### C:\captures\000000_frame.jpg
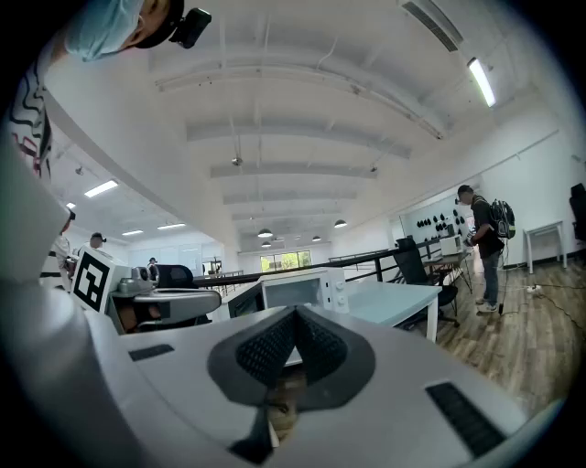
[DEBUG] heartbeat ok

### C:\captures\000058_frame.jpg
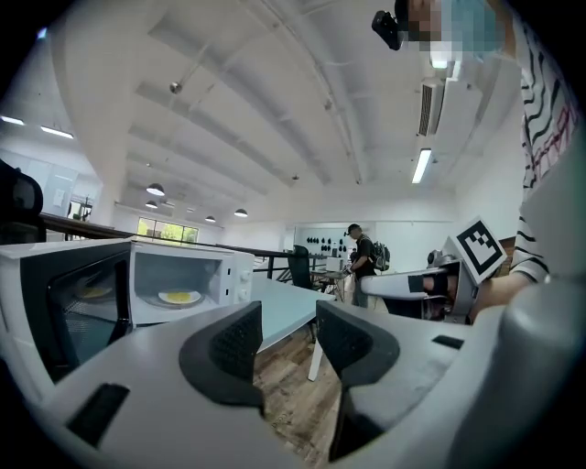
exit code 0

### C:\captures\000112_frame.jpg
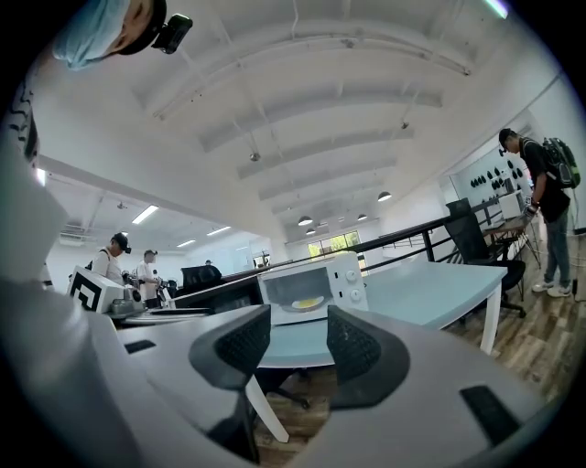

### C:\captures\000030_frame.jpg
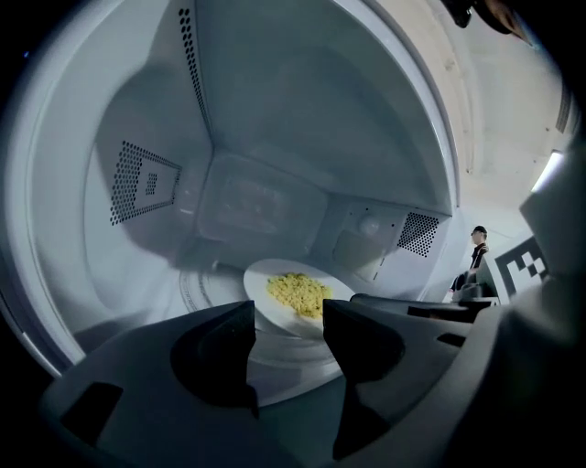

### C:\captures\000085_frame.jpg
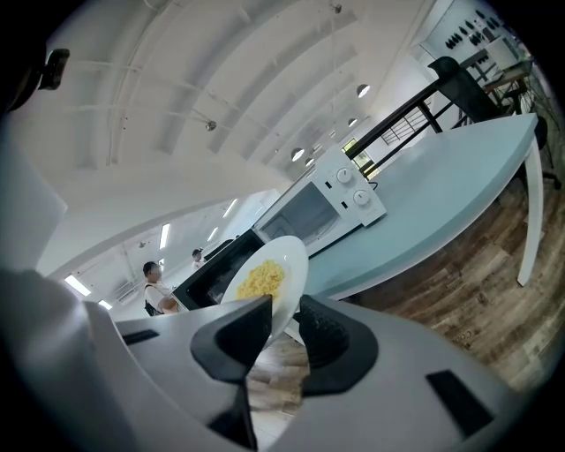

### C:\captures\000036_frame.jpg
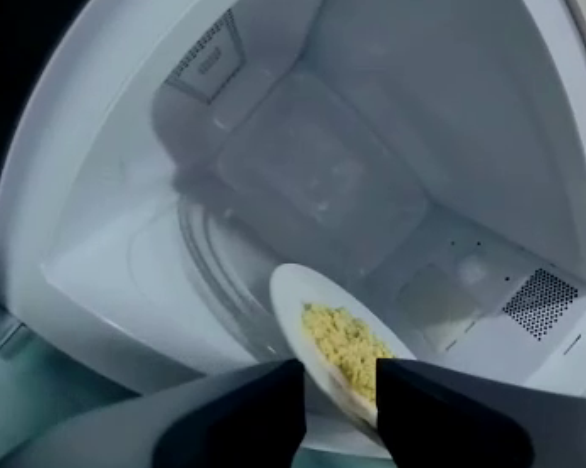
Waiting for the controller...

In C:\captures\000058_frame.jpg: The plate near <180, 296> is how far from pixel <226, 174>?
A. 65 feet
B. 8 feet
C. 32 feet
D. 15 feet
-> D. 15 feet
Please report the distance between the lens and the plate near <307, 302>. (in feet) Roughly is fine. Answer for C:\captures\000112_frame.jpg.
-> 2 feet.
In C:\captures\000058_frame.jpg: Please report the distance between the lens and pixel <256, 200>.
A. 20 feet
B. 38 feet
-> A. 20 feet
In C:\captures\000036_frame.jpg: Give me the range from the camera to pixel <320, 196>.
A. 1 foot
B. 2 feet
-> A. 1 foot
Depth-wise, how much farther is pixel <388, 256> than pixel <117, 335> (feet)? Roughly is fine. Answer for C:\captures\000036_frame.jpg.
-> 1 foot.
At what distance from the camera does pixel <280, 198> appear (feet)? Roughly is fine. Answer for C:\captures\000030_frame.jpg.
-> 1 foot.
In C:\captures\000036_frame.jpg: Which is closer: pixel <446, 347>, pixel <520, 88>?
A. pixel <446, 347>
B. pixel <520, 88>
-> B. pixel <520, 88>
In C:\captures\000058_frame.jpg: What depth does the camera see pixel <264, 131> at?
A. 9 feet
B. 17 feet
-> A. 9 feet
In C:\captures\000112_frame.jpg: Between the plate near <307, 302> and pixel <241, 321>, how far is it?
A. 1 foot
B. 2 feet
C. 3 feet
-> B. 2 feet
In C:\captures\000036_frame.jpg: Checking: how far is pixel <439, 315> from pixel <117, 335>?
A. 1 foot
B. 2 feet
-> A. 1 foot
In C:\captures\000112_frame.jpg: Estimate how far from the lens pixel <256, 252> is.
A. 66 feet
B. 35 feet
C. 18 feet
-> C. 18 feet
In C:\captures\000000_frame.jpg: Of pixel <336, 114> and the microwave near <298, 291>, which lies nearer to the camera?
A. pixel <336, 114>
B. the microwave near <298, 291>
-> B. the microwave near <298, 291>
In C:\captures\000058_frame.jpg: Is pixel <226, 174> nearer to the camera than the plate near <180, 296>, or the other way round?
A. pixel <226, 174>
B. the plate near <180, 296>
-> B. the plate near <180, 296>
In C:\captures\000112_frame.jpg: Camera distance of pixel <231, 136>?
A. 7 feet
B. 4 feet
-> A. 7 feet
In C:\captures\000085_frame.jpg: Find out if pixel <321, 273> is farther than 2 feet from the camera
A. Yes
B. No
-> B. No
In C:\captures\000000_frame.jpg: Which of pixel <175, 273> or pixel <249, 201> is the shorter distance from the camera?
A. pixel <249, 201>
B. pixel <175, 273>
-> B. pixel <175, 273>
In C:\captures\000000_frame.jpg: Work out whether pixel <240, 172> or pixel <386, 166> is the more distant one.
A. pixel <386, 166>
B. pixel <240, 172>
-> A. pixel <386, 166>
